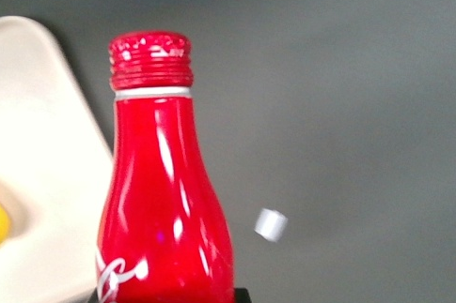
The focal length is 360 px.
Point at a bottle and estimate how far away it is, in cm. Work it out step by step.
Position in the image: (165, 255)
Endpoints: (102, 218), (225, 218)
Size in pixels = 225 - 102 = 123 px
Actual size ≈ 4.2 cm
Depth = focal length · actual size / size in pixels = 360 · 4.2 / 123 = 12.3 cm
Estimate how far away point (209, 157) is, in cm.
34.9
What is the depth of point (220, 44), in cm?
32.1
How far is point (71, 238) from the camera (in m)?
0.36
